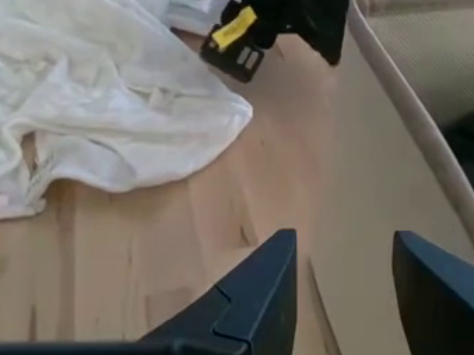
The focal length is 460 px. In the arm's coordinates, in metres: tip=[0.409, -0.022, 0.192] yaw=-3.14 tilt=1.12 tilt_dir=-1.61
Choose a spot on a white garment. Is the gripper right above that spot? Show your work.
White garment: at (7, 51)
Going straight down, the gripper lands: below the image
Gap right in the image ≈ -0.243 m
Gap up in the image ≈ 0.261 m
Image right, in the arm's axes = (cos(yaw), sin(yaw)) = (cos(-3.14), sin(-3.14)) = (-1.000, -0.002)
Image up, in the arm's axes = (-sin(yaw), cos(yaw)) = (0.002, -1.000)
Move = gap right · image right + gap up · image up = -0.243 · (-1.000, -0.002) + 0.261 · (0.002, -1.000) = (0.244, -0.261) m
Goal = tip + move = (0.409, -0.022) + (0.244, -0.261) = (0.653, -0.283) m
Distance to move = √(0.244² + (-0.261)²) = 0.357 m
Lined up (within 0.02 m)? 0.357 ≥ 0.02, so no
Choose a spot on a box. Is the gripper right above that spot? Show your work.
Box: at (442, 45)
Going straight down, the gripper lands: below the image
Gap right in the image ≈ 0.056 m
Gap up in the image ≈ 0.128 m
Image right, in the arm's axes = (cos(yaw), sin(yaw)) = (cos(-3.14), sin(-3.14)) = (-1.000, -0.002)
Image up, in the arm's axes = (-sin(yaw), cos(yaw)) = (0.002, -1.000)
Move = gap right · image right + gap up · image up = 0.056 · (-1.000, -0.002) + 0.128 · (0.002, -1.000) = (-0.056, -0.128) m
Goal = tip + move = (0.409, -0.022) + (-0.056, -0.128) = (0.353, -0.150) m
Distance to move = √((-0.056)² + (-0.128)²) = 0.140 m
Lined up (within 0.02 m)? 0.140 ≥ 0.02, so no
